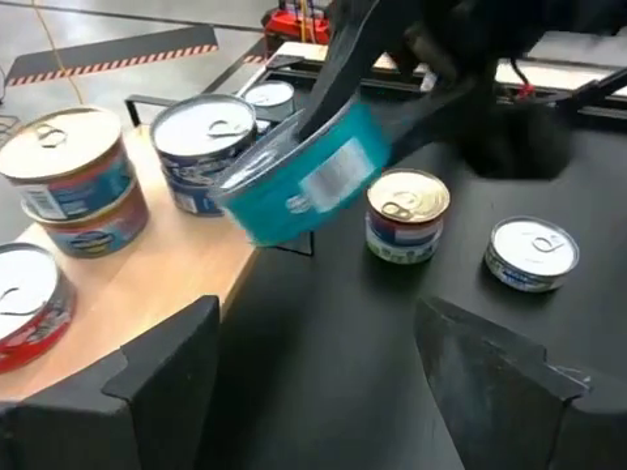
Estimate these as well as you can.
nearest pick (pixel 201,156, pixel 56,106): Pixel 201,156
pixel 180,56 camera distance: 110.8 inches
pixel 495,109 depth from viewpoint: 8.6 inches
